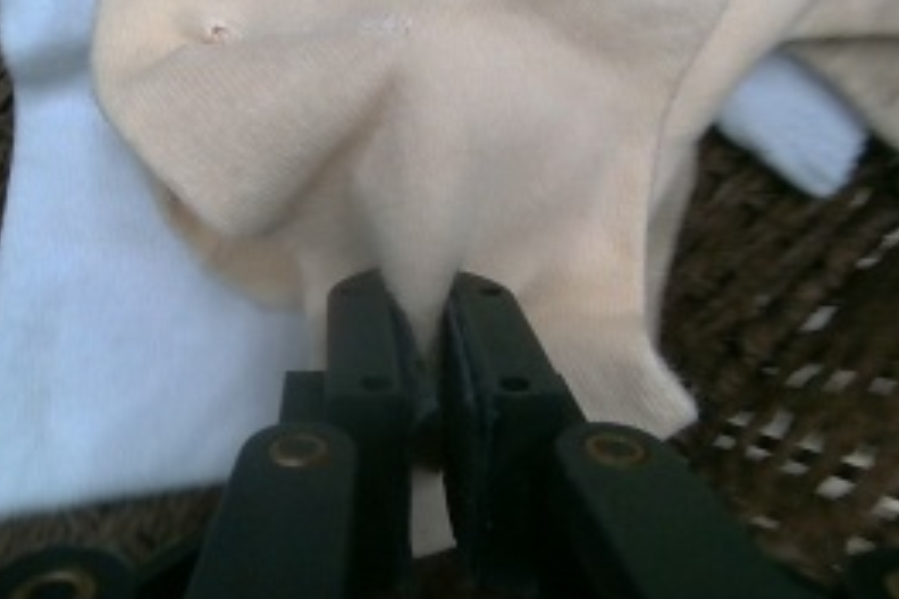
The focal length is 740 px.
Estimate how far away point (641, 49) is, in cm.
9.4
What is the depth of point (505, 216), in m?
0.10
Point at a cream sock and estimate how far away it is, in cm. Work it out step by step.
Location: (396, 49)
Edges: (98, 72), (658, 149)
Apparent size = √((658 − 98)² + (149 − 72)²) = 565 px
Real size ≈ 7.3 cm
Distance from the camera = focal length × real size ÷ apparent size = 740 × 7.3 ÷ 565 = 9.6 cm
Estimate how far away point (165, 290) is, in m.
0.13
